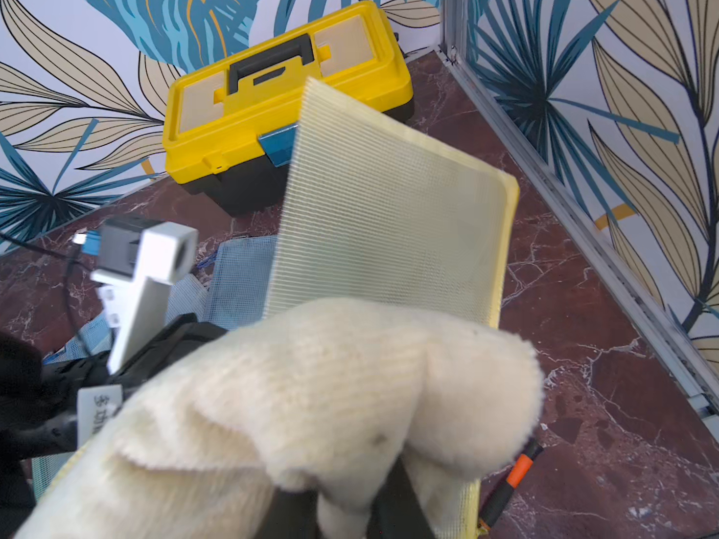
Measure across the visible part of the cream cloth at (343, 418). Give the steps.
Actual span ≈ 11.5 cm
Edge pixels: (112, 418), (539, 418)
Apparent span = 539 − 112 = 427 px
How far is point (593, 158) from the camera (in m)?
0.42
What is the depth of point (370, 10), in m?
0.46
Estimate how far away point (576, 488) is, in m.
0.33
